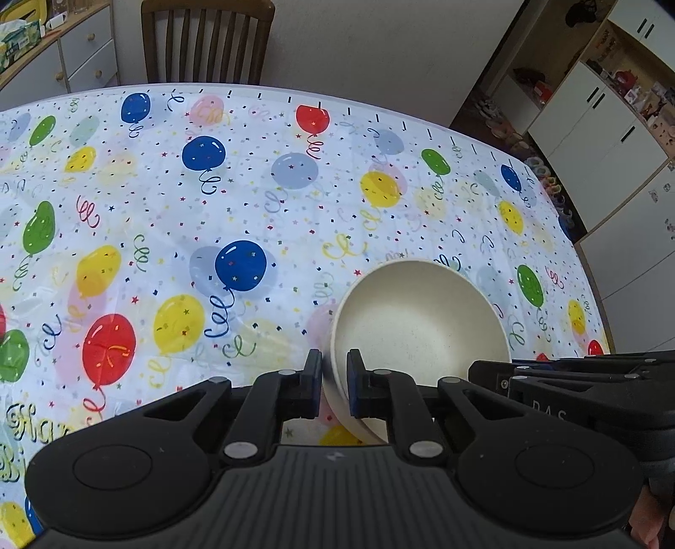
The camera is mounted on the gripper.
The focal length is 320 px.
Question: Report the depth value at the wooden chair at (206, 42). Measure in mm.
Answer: 690 millimeters

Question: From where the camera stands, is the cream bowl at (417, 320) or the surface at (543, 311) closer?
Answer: the cream bowl at (417, 320)

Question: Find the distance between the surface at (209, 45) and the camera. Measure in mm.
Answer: 698 millimeters

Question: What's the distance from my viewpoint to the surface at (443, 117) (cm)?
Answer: 106.3 centimeters

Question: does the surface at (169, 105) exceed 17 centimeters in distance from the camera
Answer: yes

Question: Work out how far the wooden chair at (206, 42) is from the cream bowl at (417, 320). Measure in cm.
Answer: 99.1 centimeters

